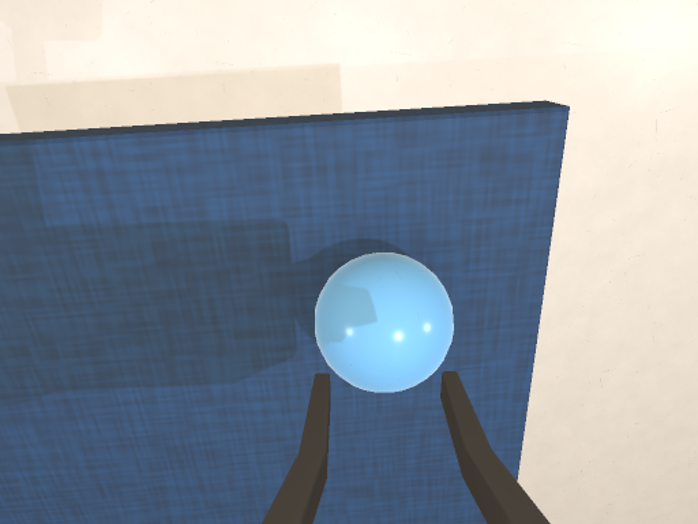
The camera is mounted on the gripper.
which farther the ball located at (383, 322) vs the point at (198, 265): The point at (198, 265)
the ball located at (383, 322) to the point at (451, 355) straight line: 10.2 cm
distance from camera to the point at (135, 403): 28.0 cm
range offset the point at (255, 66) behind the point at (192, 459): 54.7 cm
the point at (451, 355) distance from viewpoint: 28.2 cm
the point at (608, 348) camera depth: 116.9 cm
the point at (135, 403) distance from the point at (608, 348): 118.2 cm
